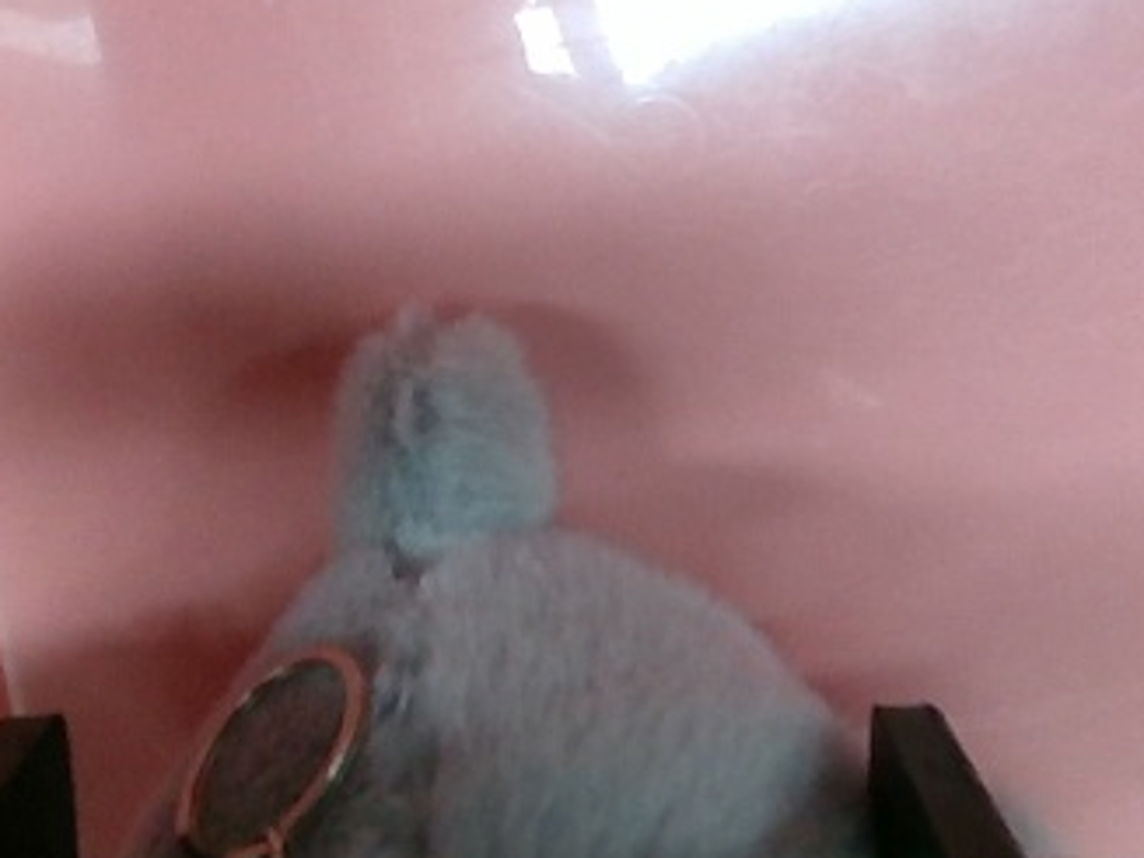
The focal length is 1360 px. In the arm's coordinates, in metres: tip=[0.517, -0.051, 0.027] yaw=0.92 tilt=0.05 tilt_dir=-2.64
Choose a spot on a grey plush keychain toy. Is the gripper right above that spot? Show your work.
Grey plush keychain toy: at (481, 803)
Going straight down, the gripper lands at: (471, 736)
Gap right in the image ≈ 0.004 m
Gap up in the image ≈ 0.004 m
Image right, in the arm's axes = (cos(yaw), sin(yaw)) = (cos(0.92), sin(0.92)) = (0.606, 0.796)
Image up, in the arm's axes = (-sin(yaw), cos(yaw)) = (-0.796, 0.606)
Move = gap right × image right + gap up × image up = 0.004 × (0.606, 0.796) + 0.004 × (-0.796, 0.606) = (-0.001, 0.006) m
New position = tip + move = (0.517, -0.051) + (-0.001, 0.006) = (0.516, -0.045) m
Length of the move = √((-0.001)² + 0.006²) = 0.006 m
Lined up (within 0.02 m)? 0.006 < 0.02, so yes
